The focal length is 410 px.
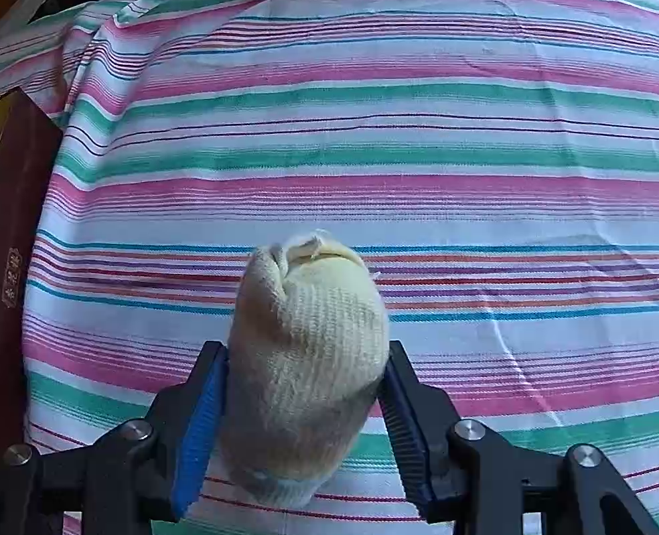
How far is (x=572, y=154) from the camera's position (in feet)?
0.606

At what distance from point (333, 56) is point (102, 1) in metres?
0.310

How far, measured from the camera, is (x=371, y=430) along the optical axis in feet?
0.482

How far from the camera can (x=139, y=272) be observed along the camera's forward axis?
0.188m

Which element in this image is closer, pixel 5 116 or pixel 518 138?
pixel 518 138

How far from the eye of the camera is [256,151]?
0.686 ft

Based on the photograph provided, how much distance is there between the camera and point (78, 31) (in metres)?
0.297

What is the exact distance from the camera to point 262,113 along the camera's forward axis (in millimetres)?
220

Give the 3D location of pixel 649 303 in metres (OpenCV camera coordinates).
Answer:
(0.149, 0.019, 0.148)

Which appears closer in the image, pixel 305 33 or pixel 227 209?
pixel 227 209

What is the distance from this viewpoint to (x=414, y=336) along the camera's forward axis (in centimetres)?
16.1

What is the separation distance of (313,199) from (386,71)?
97 mm

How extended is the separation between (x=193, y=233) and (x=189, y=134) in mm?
68

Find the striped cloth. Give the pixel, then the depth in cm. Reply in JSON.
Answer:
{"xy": [511, 147], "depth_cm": 19.1}

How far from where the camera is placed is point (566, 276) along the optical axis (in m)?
0.162

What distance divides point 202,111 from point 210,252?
0.098 meters

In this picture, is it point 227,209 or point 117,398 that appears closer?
point 117,398

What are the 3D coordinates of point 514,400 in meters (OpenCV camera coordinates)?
(0.072, 0.053, 0.144)
